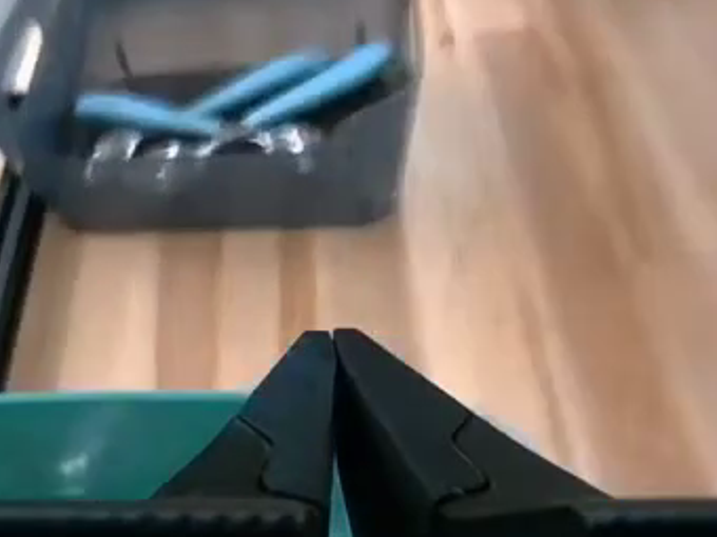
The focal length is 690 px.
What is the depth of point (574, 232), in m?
0.304
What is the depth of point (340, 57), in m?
0.365
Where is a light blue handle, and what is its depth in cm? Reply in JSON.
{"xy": [357, 70], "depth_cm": 33.8}
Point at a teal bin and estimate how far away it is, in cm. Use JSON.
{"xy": [32, 447], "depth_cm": 23.6}
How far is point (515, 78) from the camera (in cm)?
36.4
